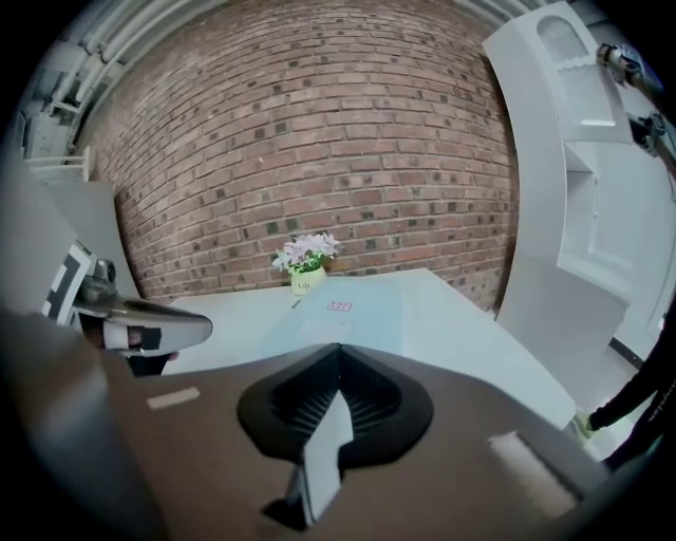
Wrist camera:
Tell me the distance from the camera to pixel column 317, row 321. In cm, please.
=> around 28.7 cm
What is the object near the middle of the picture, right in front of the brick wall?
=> It is a small pot of pale pink and white flowers with green leaves.
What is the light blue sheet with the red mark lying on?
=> It is lying on the white table.
camera to the point at column 339, row 312 distance pls
In cm, please.
=> around 30.7 cm
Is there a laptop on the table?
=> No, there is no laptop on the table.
